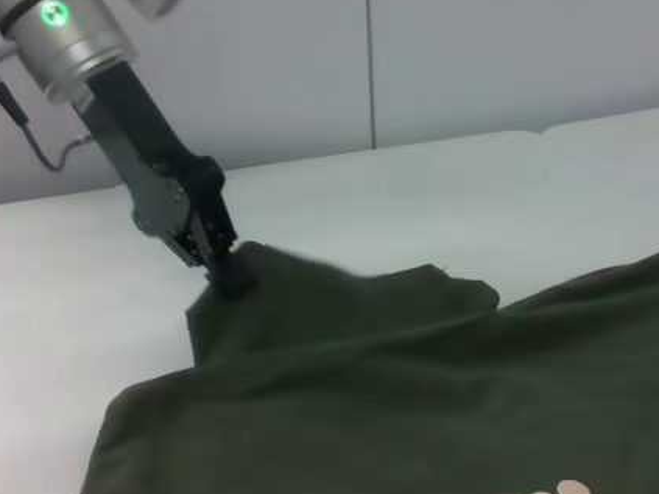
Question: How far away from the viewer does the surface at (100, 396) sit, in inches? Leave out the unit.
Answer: 20.8

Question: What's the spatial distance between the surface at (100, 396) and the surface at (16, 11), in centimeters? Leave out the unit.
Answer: 21.1

